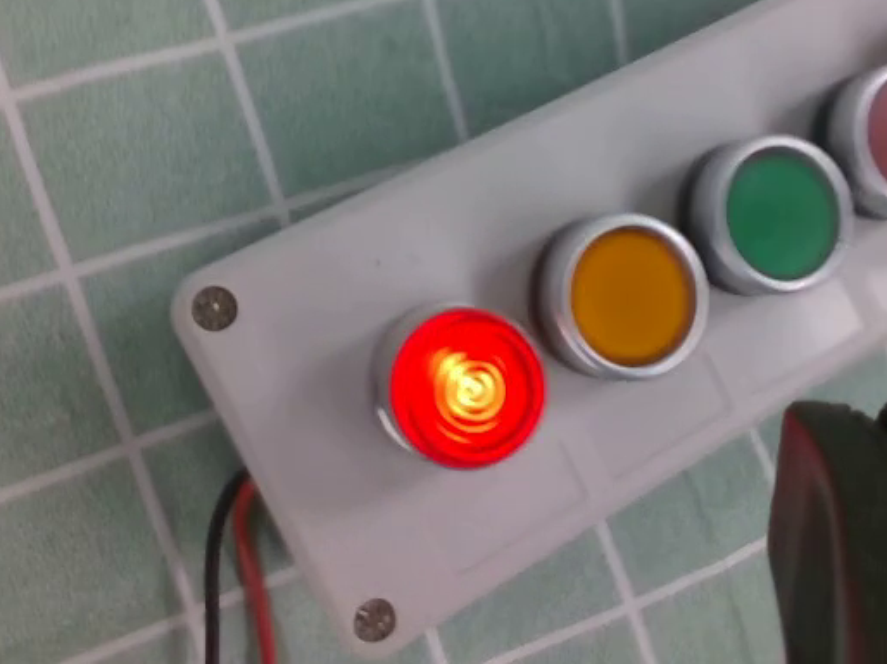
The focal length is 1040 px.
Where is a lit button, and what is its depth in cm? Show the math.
Pixel: (461, 388)
Opposite edges: (391, 359), (541, 419)
Apparent size = sqrt((541 - 391)**2 + (419 - 359)**2) = 162 px
Real size ~ 2.5 cm
Distance = focal length * real size / apparent size = 1040 * 2.5 / 162 = 16.0 cm
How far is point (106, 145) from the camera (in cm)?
22.1
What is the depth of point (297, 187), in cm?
23.0
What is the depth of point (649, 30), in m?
0.25
